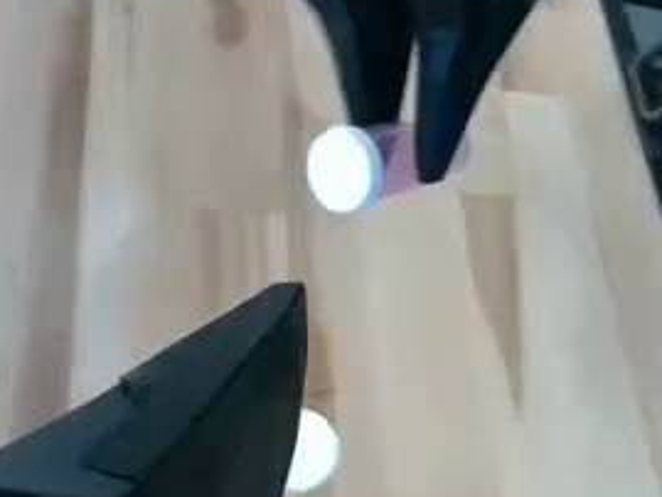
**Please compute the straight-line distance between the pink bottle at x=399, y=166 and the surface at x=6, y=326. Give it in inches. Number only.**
6.4

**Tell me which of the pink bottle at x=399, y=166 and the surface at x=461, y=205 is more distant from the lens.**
surface at x=461, y=205

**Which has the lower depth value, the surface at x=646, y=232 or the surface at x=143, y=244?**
surface at x=143, y=244

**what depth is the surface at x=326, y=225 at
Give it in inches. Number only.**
15.0

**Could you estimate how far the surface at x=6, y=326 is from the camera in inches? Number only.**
12.6

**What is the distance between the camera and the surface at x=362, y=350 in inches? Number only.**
14.2

